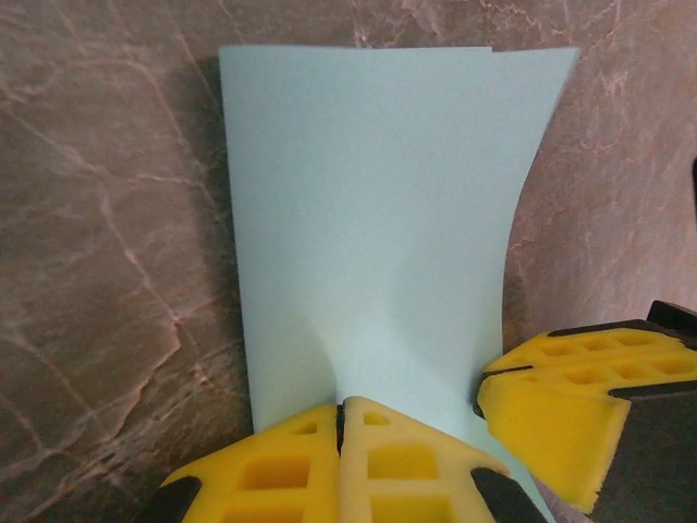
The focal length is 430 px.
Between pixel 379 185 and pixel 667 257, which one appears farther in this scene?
pixel 667 257

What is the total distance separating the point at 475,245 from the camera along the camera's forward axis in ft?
0.404

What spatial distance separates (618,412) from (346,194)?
89 millimetres

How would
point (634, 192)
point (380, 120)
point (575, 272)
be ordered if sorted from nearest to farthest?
point (380, 120) → point (575, 272) → point (634, 192)

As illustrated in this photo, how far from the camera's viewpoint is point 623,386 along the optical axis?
115 millimetres

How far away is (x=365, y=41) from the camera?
85 mm

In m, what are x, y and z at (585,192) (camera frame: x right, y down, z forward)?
(0.103, -0.030, 0.181)

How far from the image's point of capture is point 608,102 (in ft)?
0.604

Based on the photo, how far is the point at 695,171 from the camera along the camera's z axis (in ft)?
1.119

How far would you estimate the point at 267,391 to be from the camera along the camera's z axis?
80 millimetres

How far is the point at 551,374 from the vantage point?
12.6 cm

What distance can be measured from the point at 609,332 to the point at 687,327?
3.6cm

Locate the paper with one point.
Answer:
(369, 207)

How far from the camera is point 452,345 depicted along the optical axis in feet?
0.406

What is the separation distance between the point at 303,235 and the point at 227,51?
3.3 cm

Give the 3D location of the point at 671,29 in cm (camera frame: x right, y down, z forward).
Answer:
(18.2, -12.9, 23.6)

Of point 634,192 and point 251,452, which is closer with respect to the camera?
point 251,452
